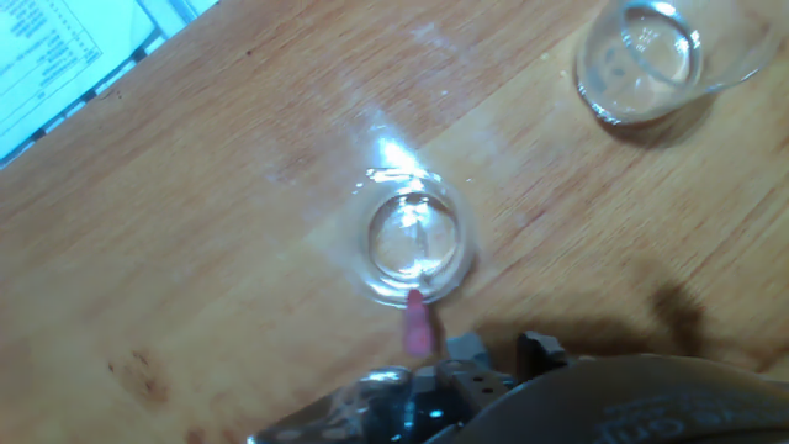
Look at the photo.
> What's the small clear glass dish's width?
86 millimeters.
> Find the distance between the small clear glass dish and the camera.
392 millimeters.
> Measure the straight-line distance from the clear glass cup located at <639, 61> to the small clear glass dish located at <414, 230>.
189 millimeters.
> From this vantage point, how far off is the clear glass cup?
376 millimeters.
